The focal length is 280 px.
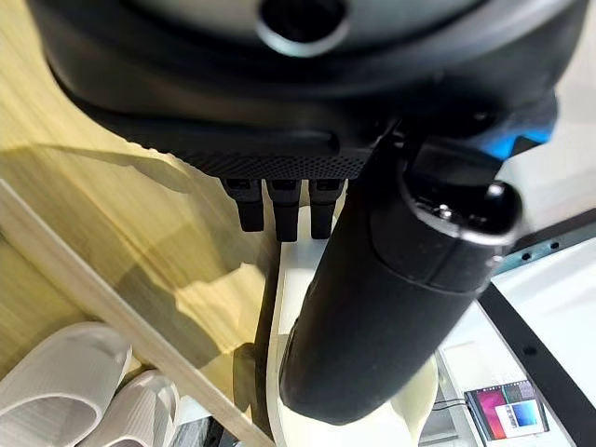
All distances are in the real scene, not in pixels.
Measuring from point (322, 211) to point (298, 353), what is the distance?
8.4cm

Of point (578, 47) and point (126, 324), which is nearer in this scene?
point (126, 324)

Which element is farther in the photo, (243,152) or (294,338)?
(294,338)

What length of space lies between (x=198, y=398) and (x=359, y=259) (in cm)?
12.2

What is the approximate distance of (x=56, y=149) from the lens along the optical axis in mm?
127

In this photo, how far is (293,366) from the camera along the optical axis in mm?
102

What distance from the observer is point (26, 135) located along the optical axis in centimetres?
11.7

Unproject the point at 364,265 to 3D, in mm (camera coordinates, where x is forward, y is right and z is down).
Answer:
(64, 12, 7)

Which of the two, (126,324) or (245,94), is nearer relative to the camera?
(245,94)

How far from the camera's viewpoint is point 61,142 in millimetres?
130

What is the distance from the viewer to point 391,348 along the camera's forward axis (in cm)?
7.2

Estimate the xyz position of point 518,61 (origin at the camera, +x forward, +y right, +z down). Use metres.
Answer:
(0.044, 0.033, -0.027)

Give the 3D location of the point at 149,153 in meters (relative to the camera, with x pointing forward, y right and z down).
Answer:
(0.169, -0.096, -0.049)

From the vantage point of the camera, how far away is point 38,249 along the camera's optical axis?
108mm

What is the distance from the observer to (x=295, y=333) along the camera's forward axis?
10.6 cm

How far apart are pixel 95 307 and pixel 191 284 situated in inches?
1.73

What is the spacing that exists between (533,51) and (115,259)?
0.495 ft

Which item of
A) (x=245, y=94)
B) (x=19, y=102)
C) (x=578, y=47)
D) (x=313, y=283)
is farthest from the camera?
(x=578, y=47)

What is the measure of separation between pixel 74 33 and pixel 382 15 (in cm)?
4.6

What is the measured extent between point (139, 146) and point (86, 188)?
1.85 inches

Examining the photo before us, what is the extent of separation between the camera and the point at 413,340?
0.069 m

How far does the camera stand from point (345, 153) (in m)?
0.063

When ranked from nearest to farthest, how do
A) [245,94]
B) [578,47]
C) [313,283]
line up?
[245,94] → [313,283] → [578,47]
